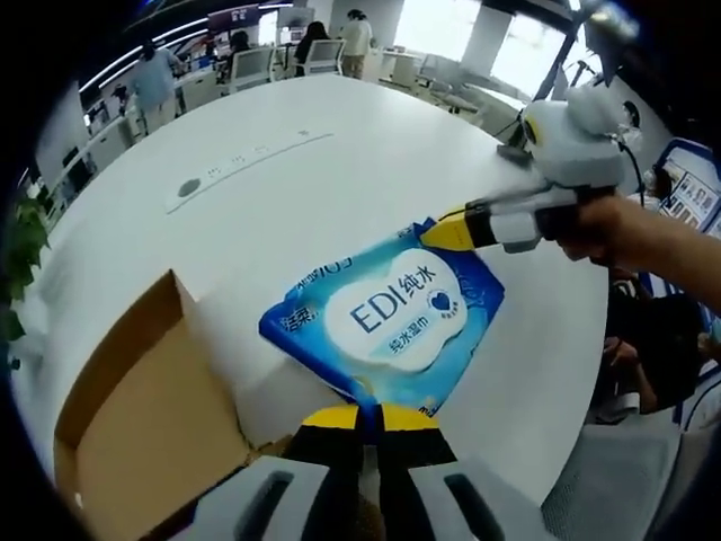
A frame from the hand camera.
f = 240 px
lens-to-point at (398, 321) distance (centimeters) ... 15.0
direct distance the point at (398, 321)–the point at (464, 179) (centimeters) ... 29.8
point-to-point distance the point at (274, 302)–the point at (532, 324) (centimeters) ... 26.5
